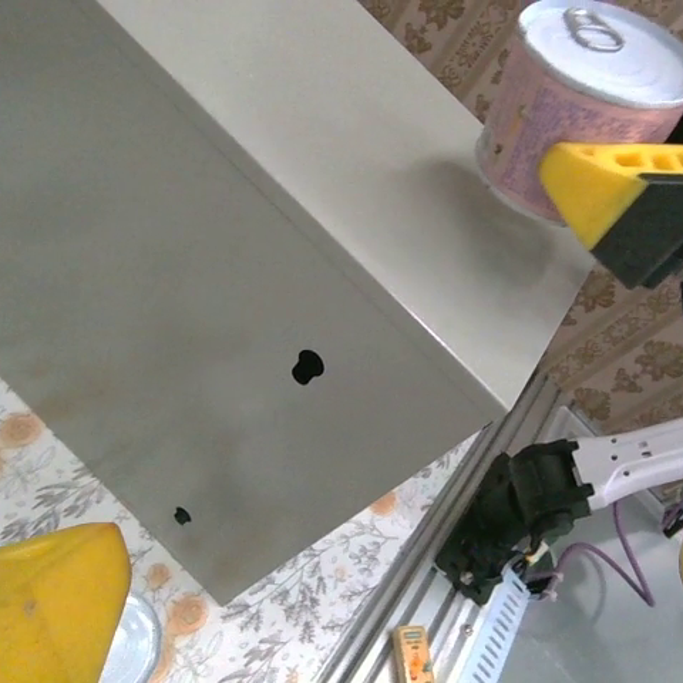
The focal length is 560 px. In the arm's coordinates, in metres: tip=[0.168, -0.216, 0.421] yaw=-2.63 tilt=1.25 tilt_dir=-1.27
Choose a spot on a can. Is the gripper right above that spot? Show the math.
Can: at (595, 74)
Where the gripper would land: (276, 629)
Gap right in the picture ≈ 0.058 m
Gap up in the picture ≈ 0.169 m
Picture right, in the arm's axes = (cos(yaw), sin(yaw)) = (cos(-2.63), sin(-2.63)) = (-0.872, -0.490)
Picture up, in the arm's axes = (-sin(yaw), cos(yaw)) = (0.490, -0.872)
Move = gap right × picture right + gap up × picture up = 0.058 × (-0.872, -0.490) + 0.169 × (0.490, -0.872) = (0.032, -0.176) m
Goal = tip + move = (0.168, -0.216) + (0.032, -0.176) = (0.200, -0.392) m
Distance to move = √(0.032² + (-0.176)²) = 0.179 m
Lined up (within 0.02 m)? 0.179 ≥ 0.02, so no
